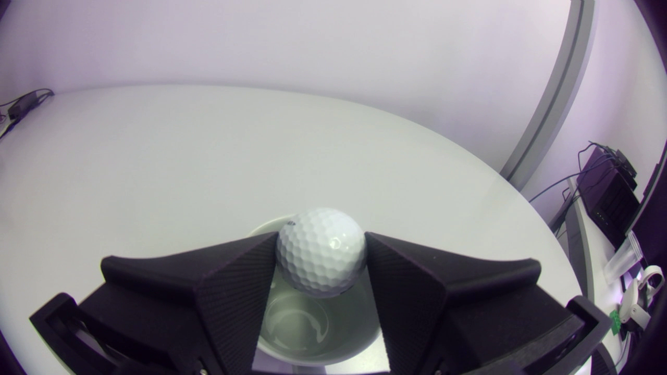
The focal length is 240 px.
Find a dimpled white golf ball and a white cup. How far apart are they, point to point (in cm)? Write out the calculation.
Dimpled white golf ball: at (320, 248), depth ~ 11.6 cm
White cup: at (318, 331), depth ~ 15.9 cm
Difference in the image plane ~ 8.7 cm
Depth difference = 15.9 - 11.6 = 4.3 cm
Total distance = sqrt(difference in the image plane**2 + depth difference**2) = sqrt(8.7**2 + 4.3**2) = 9.7 cm
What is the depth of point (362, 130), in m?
0.430
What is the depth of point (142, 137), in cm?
31.0
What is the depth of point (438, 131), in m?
0.609
